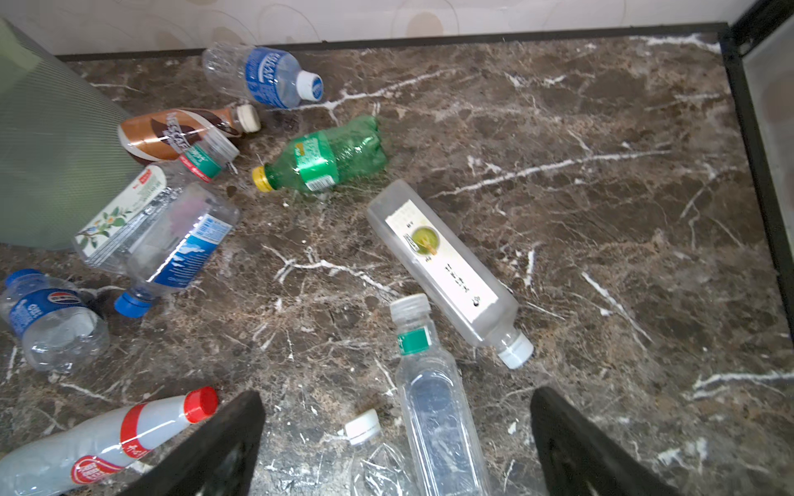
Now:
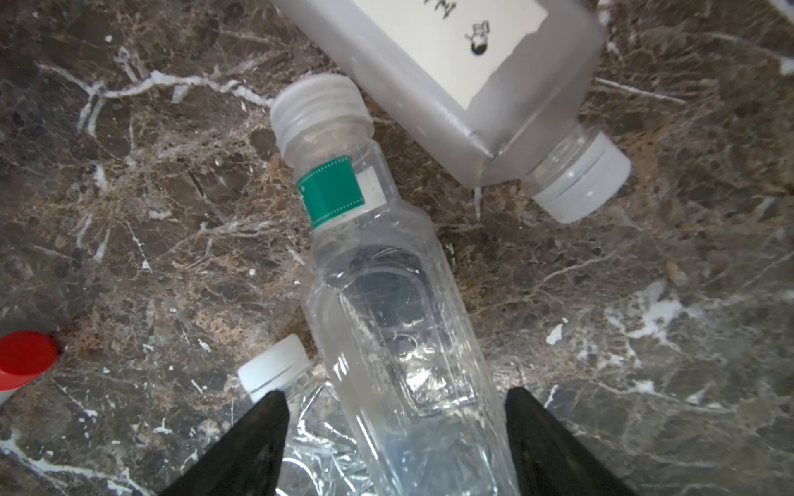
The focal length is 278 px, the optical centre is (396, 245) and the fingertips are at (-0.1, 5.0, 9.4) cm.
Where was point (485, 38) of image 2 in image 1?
[478, 301]
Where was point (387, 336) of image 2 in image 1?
[423, 417]
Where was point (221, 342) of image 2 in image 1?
[325, 409]
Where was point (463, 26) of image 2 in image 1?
[471, 296]
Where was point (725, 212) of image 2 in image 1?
[587, 372]
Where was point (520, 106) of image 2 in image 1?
[490, 324]
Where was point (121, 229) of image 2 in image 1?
[282, 333]
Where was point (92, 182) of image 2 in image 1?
[273, 306]
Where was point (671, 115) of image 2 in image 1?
[559, 323]
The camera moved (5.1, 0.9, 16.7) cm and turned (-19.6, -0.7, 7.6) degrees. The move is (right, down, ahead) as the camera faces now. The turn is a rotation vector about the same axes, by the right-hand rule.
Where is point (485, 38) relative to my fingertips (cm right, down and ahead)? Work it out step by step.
Same point in image 1: (478, 301)
Lens distortion: small, but non-square pixels can throw off triangulation
Estimated depth ≈ 8.4 cm
Right of the camera ≈ 2.7 cm
Down from the camera ≈ -5.8 cm
From the fingertips = (right, down, depth) - fingertips = (2.7, -5.8, 8.4) - (-0.1, 5.0, 9.4) = (2.8, -10.8, -1.0) cm
Between the fingers? no
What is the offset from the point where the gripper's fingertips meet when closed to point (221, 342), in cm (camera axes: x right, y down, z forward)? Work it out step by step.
Same point in image 1: (325, 409)
Lens distortion: small
Without the rotation = (325, 409) rotated by (19.6, 0.7, -7.6) degrees = (351, 305)
Shift in x = 351 - 221 = 130 px
Pixels from centre = 351 - 396 = -45 px
Depth = (focal length · move right - pixels from centre · move ahead) / shift = (278 · 5.1 - (-45) · 16.7) / 130 = (1417.8 - (-751.5)) / 130 = 2169.3 / 130 = 16.7 cm
Right of the camera ≈ -10.6 cm
Down from the camera ≈ 5.5 cm
From the fingertips = (right, down, depth) - fingertips = (-10.6, 5.5, 16.7) - (-0.1, 5.0, 9.4) = (-10.5, 0.5, 7.3) cm
Between the fingers? no
